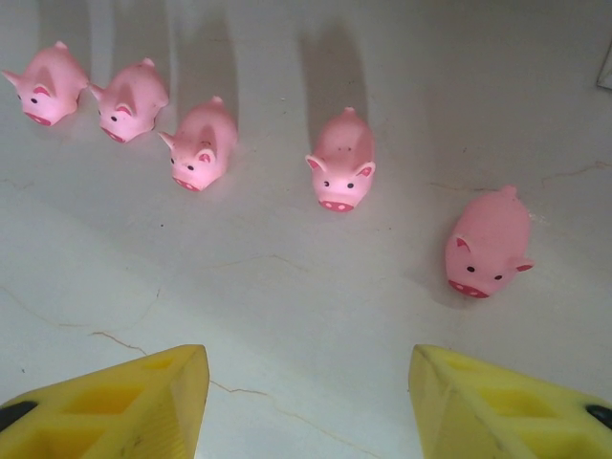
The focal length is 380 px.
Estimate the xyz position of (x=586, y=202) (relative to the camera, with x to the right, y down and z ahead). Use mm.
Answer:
(137, -13, 180)

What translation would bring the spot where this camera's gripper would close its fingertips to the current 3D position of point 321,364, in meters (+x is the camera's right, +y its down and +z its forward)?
(0.007, 0.029, 0.080)

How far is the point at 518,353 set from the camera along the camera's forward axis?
0.539 feet

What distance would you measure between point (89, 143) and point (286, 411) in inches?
7.71

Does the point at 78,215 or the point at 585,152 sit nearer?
the point at 585,152

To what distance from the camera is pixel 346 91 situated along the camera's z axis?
219 mm

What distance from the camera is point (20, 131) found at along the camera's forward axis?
0.24 metres

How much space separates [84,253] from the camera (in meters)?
0.21

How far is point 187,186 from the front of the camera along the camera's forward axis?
0.665 ft

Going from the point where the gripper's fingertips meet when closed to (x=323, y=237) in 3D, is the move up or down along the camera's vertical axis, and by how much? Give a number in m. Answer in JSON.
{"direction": "up", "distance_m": 0.030}

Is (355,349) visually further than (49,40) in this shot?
No

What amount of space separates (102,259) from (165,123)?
8.9 centimetres

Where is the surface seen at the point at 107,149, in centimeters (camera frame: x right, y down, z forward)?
(-12.1, -4.9, 22.9)

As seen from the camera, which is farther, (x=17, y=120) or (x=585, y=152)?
(x=17, y=120)

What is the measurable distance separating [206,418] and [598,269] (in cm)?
19.3

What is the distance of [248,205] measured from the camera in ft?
0.67

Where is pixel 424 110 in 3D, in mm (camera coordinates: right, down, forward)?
(67, -66, 208)

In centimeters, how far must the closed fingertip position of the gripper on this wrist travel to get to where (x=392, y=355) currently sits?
9.0

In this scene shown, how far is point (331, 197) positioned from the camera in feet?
0.60

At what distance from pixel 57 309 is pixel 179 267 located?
0.07 metres

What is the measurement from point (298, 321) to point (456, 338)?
2.87 inches

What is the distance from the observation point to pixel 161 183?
8.53 inches

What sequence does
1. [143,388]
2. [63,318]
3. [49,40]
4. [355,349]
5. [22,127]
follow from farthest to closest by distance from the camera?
[49,40]
[22,127]
[63,318]
[355,349]
[143,388]

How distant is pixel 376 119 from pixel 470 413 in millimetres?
176

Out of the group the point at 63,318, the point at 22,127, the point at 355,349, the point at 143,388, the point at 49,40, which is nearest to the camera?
the point at 143,388

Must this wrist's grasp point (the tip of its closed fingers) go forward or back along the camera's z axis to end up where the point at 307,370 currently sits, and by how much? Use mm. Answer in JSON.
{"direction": "forward", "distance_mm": 80}

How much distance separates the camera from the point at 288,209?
7.89 inches
